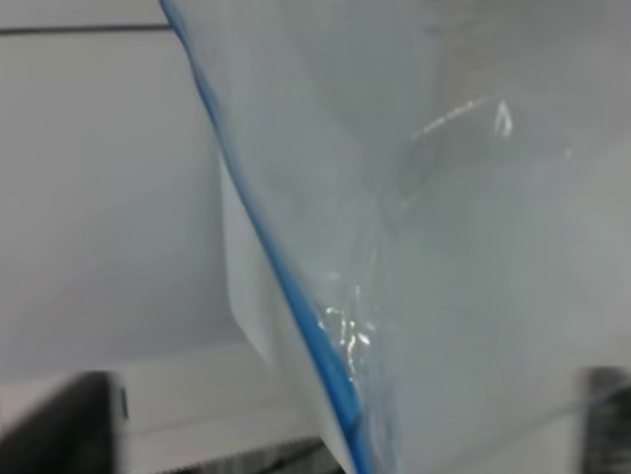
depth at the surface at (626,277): 283 millimeters
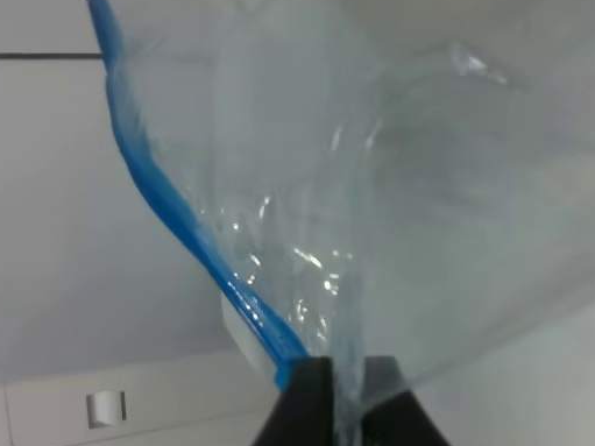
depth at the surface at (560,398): 316 millimeters
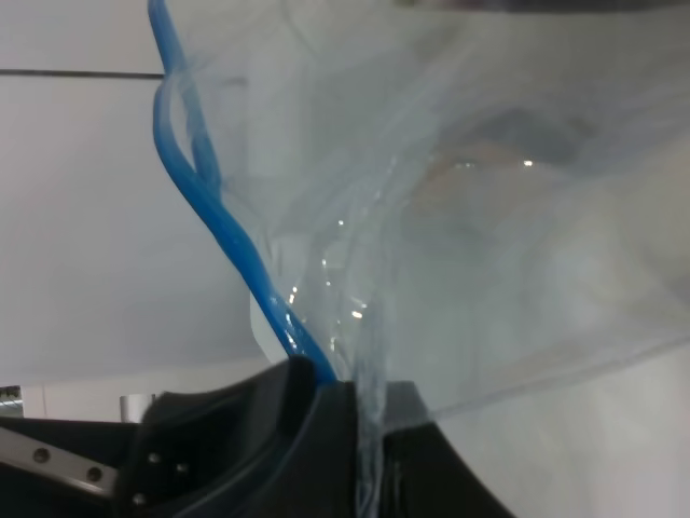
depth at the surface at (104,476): 102 millimeters
